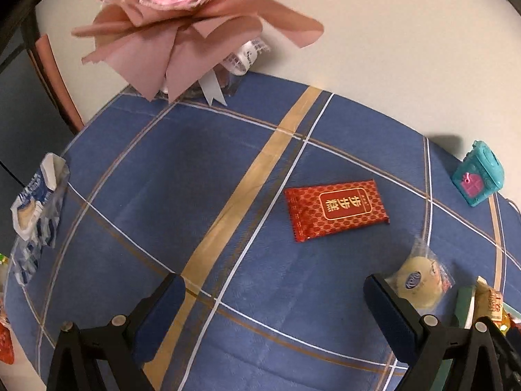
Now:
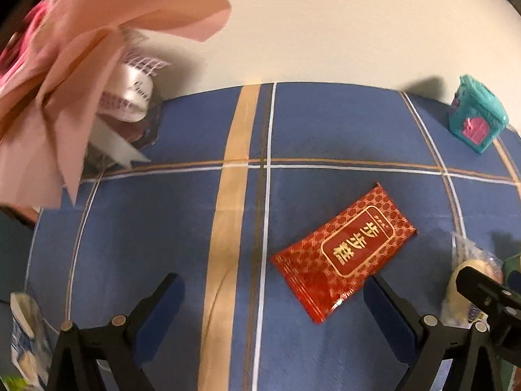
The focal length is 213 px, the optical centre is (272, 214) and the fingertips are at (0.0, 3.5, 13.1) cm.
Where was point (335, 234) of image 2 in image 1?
[331, 192]
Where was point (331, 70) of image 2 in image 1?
[376, 100]
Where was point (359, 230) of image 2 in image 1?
[348, 198]
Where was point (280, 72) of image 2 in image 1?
[339, 88]
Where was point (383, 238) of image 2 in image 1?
[362, 209]
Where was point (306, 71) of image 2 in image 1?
[358, 94]
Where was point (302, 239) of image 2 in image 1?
[309, 187]
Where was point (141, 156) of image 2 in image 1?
[223, 99]
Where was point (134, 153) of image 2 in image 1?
[219, 95]
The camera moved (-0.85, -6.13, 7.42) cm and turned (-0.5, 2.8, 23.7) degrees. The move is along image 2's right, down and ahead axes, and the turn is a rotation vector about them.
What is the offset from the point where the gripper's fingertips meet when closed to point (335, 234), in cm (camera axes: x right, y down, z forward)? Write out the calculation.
In image 1: (331, 192)
Lens distortion: small
With the camera's turn undone = (331, 192) rotated by (0.5, -2.8, -23.7) degrees = (306, 171)
Disparity in y = 171 - 234 = -63 px
Pixels from centre = 171 - 214 = -43 px
Depth = (focal length · move down - pixels from centre · move ahead) / disparity = (213 · (-6.13) - (-43) · 7.42) / (-63) = (-1305.69 - (-319.06)) / (-63) = -986.63 / (-63) = 15.7 cm
Right of the camera ≈ 4.8 cm
Down from the camera ≈ 1.5 cm
Offset = (right, down, depth) - fingertips = (4.8, 1.5, 15.7) - (0.0, 3.5, 13.1) = (4.8, -2.0, 2.6) cm
Between the fingers? no
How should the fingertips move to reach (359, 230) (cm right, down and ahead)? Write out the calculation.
In image 1: (348, 198)
Lens distortion: too large to triangulate
Estimated depth ≈ 15.0 cm
Right of the camera ≈ 6.5 cm
Down from the camera ≈ 1.2 cm
Offset = (right, down, depth) - fingertips = (6.5, 1.2, 15.0) - (0.0, 3.5, 13.1) = (6.5, -2.3, 1.9) cm
Between the fingers? no
